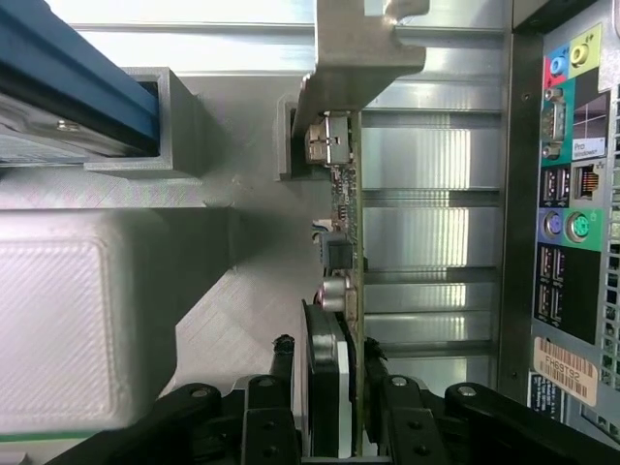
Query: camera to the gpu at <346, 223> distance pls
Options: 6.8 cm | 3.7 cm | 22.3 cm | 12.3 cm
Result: 12.3 cm
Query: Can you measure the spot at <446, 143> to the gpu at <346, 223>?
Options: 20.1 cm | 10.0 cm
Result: 10.0 cm
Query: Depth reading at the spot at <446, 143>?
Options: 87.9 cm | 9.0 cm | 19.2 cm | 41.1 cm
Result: 19.2 cm
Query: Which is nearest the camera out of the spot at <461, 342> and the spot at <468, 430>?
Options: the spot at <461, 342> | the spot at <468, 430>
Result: the spot at <468, 430>
